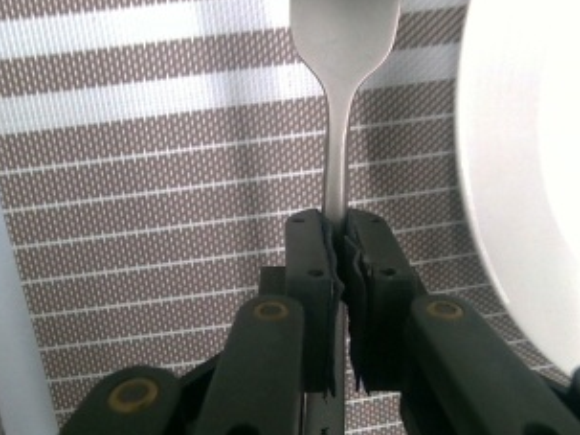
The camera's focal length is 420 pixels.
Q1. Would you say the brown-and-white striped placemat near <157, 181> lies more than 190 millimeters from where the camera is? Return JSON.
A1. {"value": false}

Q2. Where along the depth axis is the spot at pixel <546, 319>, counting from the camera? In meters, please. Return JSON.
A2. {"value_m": 0.126}

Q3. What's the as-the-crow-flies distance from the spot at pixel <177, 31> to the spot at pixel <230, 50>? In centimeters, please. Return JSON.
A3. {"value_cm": 1.8}

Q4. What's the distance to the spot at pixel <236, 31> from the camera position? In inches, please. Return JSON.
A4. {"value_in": 5.2}

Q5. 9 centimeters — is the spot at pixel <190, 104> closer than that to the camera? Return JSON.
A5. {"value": false}

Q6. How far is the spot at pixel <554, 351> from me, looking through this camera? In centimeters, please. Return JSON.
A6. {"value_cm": 12.5}

